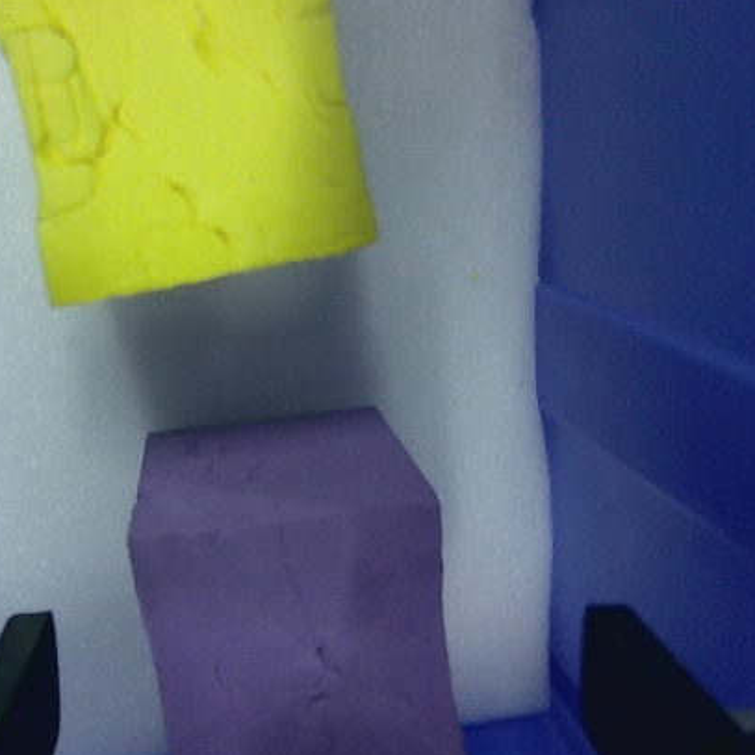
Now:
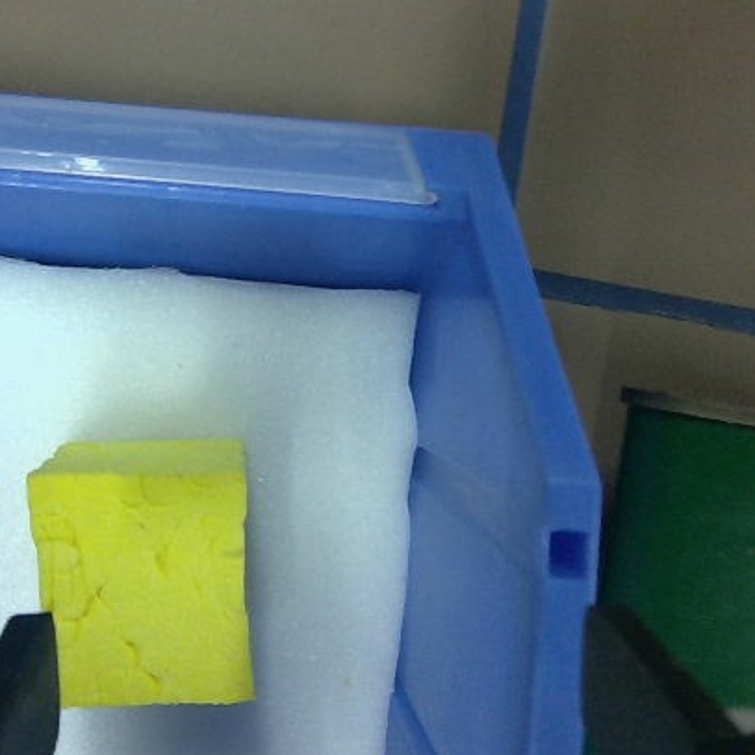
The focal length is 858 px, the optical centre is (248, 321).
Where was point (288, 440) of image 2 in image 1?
out of view
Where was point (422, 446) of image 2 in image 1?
out of view
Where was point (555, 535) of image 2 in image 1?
out of view
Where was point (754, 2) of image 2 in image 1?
out of view
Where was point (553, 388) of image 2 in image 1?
out of view
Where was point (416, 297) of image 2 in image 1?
out of view
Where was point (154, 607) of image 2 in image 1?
[206, 122]
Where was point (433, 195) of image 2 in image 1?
out of view
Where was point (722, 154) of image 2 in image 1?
out of view
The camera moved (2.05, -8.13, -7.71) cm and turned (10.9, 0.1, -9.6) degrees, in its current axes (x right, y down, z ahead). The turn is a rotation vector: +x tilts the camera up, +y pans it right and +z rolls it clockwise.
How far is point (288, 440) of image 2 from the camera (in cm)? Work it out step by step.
In image 1: out of view, so can't triangulate
Depth ≈ 28.3 cm
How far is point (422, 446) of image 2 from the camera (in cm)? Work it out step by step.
In image 1: out of view, so can't triangulate
Depth ≈ 27.8 cm
